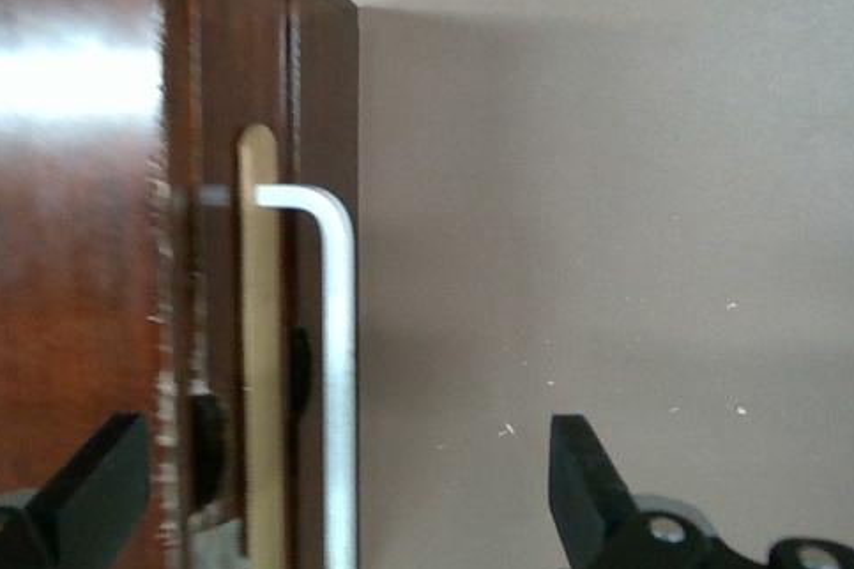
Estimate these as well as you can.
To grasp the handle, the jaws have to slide left.
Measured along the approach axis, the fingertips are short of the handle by 2.7 inches.
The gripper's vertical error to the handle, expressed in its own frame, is 2.1 inches up.
